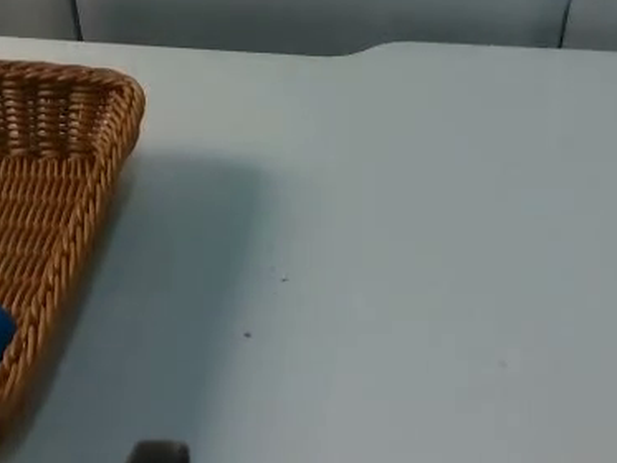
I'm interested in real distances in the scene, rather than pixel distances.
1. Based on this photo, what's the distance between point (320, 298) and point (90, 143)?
0.191 metres
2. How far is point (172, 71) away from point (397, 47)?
0.173 metres
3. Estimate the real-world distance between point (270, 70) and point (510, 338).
0.311 metres
